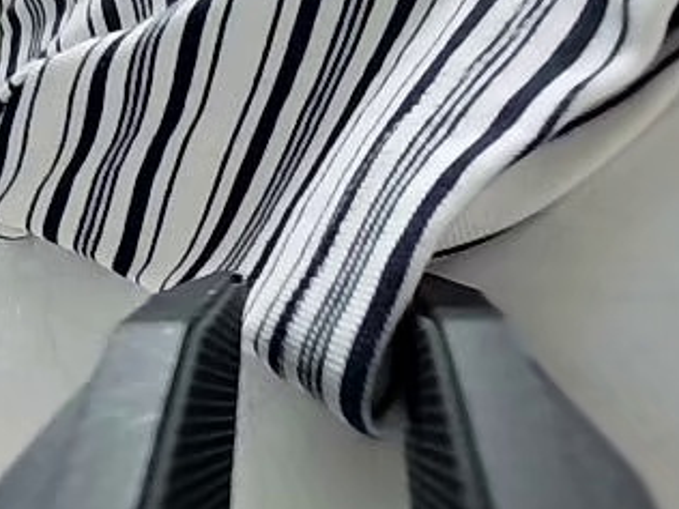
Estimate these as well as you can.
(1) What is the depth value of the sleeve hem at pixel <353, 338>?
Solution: 3.4 inches
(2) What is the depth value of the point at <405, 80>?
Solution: 4.1 inches
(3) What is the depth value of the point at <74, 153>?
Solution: 6.0 inches
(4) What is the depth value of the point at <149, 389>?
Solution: 2.6 inches
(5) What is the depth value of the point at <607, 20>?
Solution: 3.2 inches
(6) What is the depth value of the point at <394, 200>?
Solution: 3.5 inches
